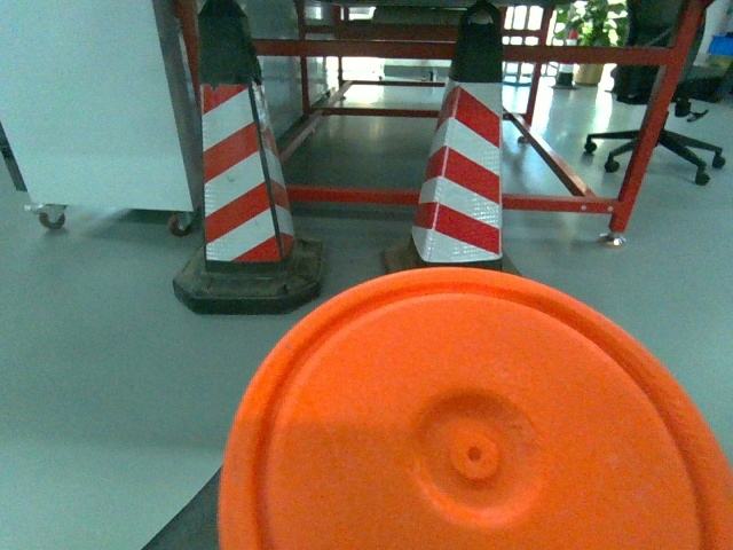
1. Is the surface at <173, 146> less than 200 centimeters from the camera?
Yes.
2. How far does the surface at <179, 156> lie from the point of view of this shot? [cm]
132.6 centimeters.
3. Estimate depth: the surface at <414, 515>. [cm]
8.1 centimeters.
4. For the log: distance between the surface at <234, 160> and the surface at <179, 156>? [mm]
395 millimeters.
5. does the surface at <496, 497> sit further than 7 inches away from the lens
No.
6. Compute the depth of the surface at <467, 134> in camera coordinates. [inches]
40.8 inches.
